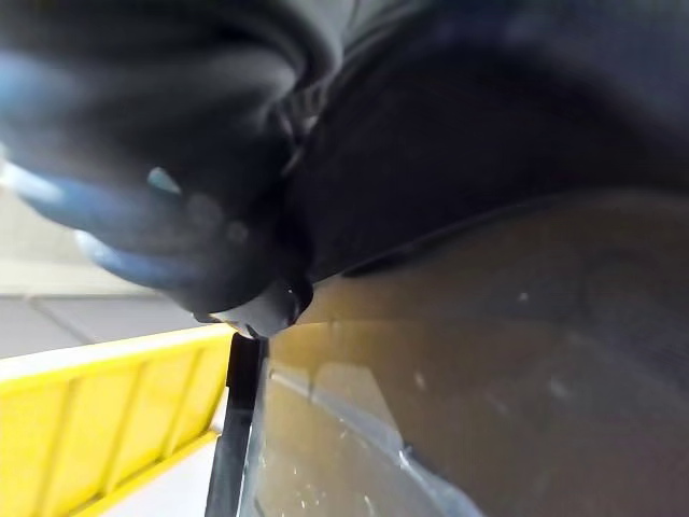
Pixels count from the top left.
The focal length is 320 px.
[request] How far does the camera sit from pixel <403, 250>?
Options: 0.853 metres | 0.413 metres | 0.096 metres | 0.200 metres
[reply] 0.096 metres
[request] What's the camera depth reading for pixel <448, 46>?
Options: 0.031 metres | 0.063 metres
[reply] 0.063 metres
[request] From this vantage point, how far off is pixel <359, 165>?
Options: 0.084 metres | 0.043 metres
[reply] 0.084 metres
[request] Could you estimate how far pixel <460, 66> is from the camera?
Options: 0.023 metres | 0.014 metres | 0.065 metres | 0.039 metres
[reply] 0.065 metres
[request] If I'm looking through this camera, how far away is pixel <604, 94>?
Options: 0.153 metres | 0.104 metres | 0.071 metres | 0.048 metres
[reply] 0.071 metres
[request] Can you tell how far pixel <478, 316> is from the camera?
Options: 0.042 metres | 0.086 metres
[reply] 0.086 metres
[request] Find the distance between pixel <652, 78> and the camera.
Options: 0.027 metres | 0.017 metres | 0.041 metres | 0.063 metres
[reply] 0.063 metres
